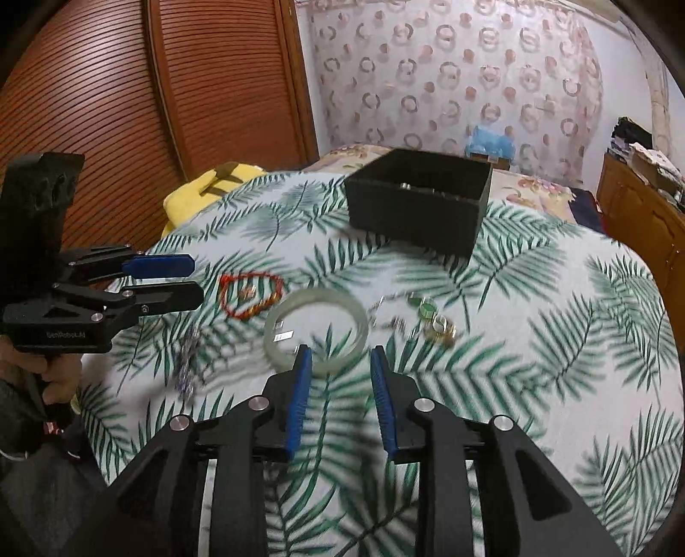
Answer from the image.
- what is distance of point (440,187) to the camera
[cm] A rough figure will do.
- Maybe 30cm.
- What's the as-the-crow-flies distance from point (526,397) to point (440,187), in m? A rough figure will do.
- Somewhere around 0.26m.
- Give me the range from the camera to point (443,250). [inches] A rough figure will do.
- It's about 9in away.
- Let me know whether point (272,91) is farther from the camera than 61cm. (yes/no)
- Yes.
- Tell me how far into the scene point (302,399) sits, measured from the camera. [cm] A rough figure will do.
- I'd say 9cm.
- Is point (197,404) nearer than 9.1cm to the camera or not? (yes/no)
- No.
